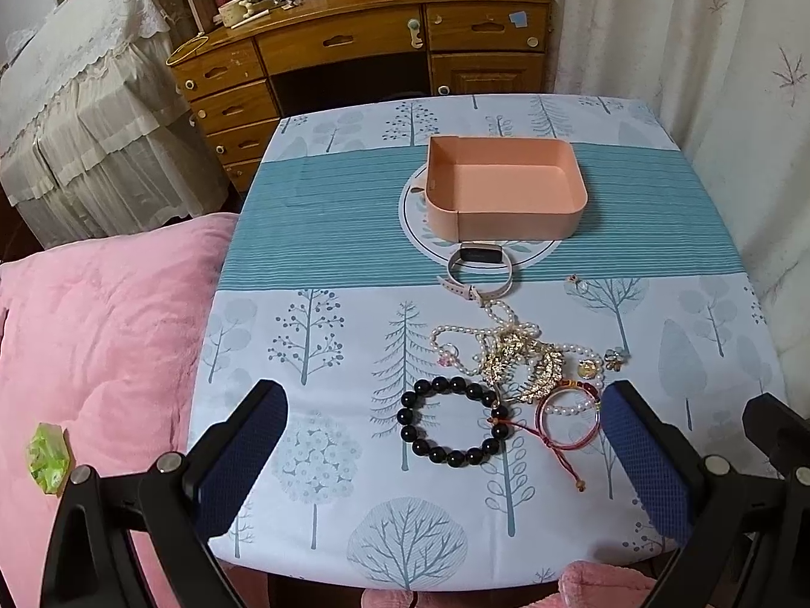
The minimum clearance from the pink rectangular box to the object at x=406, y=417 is 15.0cm.
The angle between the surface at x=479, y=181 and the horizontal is 0 degrees.
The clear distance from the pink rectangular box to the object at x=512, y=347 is 10.0cm.
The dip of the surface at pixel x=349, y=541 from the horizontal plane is 0 degrees.
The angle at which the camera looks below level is 61 degrees.
